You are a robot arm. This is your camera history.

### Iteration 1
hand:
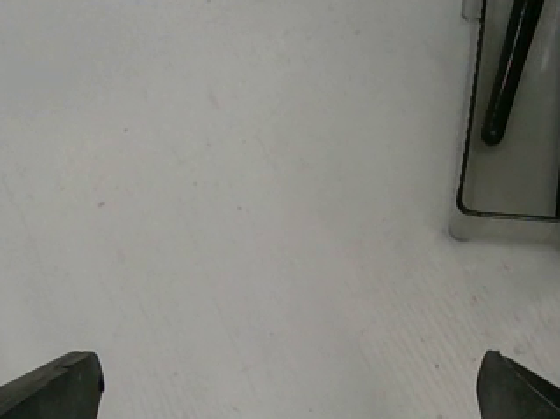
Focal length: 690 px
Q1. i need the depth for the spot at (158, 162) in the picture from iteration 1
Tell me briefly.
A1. It's 36.3 centimetres away.

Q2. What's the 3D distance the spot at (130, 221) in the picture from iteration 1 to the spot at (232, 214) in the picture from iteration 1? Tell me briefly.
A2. Just about 5.3 centimetres.


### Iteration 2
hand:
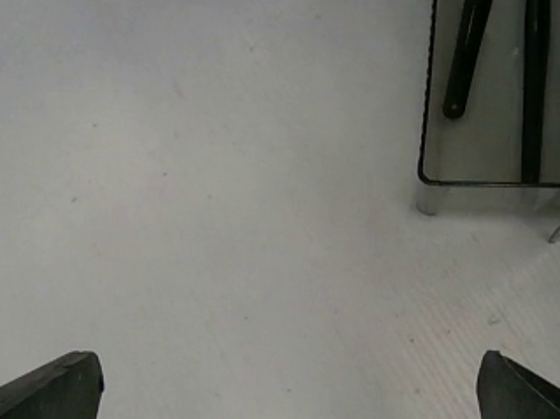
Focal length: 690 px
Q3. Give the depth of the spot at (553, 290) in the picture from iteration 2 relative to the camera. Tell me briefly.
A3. I'd estimate 31.1 centimetres.

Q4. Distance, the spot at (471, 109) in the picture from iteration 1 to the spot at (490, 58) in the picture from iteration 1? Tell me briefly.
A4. That's roughly 3.0 centimetres.

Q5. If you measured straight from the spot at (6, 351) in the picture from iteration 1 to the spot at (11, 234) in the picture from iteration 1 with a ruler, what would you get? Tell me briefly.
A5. About 6.1 centimetres apart.

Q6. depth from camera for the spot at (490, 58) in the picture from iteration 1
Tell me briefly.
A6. Roughly 35.0 centimetres from the viewpoint.

